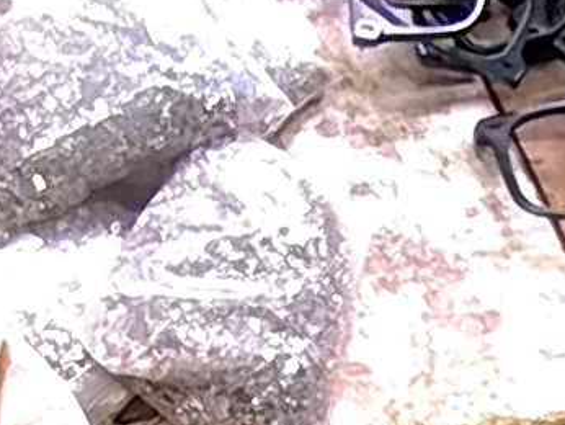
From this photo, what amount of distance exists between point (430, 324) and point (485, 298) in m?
0.02

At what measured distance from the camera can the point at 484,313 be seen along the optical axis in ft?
1.13

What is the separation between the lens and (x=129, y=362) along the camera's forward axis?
279 mm

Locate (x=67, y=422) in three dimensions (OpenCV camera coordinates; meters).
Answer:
(-0.061, 0.060, 0.261)

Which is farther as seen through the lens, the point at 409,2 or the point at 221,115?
the point at 409,2

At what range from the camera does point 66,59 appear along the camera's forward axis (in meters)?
0.32

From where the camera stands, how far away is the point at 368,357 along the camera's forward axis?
330 millimetres

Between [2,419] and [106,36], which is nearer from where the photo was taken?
[2,419]

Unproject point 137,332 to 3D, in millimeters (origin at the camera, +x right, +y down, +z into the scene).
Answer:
(-43, 36, 281)

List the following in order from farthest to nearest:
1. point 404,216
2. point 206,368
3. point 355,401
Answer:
point 404,216, point 355,401, point 206,368

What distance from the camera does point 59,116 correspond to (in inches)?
12.28

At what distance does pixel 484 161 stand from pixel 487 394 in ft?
0.31

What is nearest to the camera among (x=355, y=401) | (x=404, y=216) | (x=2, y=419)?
(x=2, y=419)

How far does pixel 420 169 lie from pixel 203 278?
0.12 meters

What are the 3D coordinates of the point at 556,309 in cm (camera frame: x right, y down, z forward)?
(9.5, 3.5, 34.9)

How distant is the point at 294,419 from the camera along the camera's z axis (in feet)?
0.95

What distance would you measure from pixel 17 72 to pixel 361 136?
5.38 inches

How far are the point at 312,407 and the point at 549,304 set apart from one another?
0.10m

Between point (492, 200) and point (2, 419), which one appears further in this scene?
point (492, 200)

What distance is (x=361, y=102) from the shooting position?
38.7 cm

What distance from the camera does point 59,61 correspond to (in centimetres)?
31.8

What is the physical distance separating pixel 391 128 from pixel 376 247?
5.7 centimetres

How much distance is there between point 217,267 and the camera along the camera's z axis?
296mm
